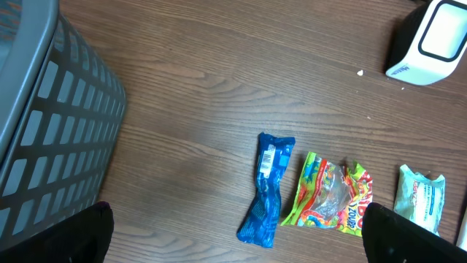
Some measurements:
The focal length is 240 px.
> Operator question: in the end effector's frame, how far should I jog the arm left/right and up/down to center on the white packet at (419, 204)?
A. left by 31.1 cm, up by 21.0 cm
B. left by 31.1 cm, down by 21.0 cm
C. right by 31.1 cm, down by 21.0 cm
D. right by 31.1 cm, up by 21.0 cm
C
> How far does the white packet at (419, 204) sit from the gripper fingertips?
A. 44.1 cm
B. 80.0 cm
A
